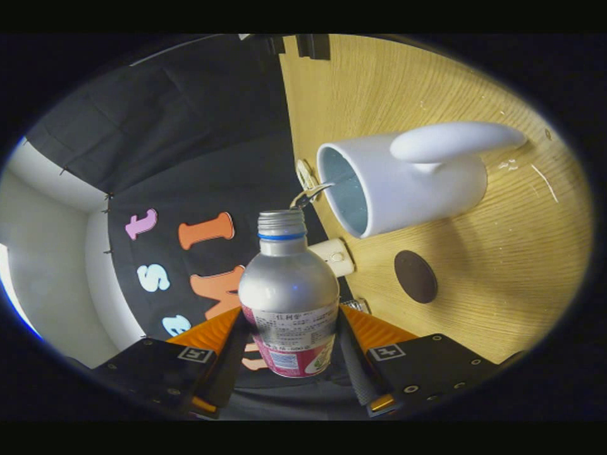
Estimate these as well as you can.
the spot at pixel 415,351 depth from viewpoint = 6.2cm
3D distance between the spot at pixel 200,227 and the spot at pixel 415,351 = 78.2cm
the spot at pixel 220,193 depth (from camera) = 71.5cm
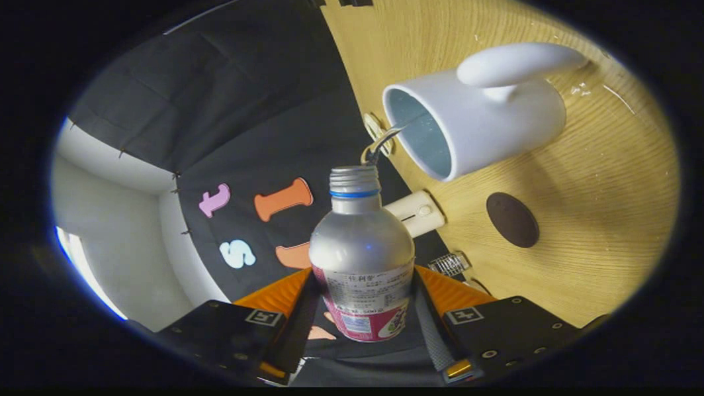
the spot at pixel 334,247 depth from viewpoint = 10.4cm
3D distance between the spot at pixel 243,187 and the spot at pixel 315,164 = 32.6cm
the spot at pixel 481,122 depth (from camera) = 7.0cm
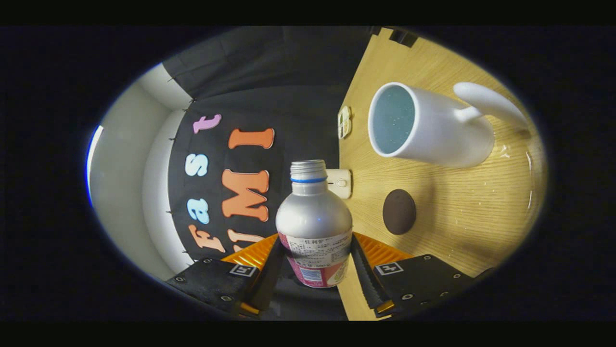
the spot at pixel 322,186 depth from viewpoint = 11.2cm
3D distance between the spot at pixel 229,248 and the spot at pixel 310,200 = 86.6cm
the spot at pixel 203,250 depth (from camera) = 71.4cm
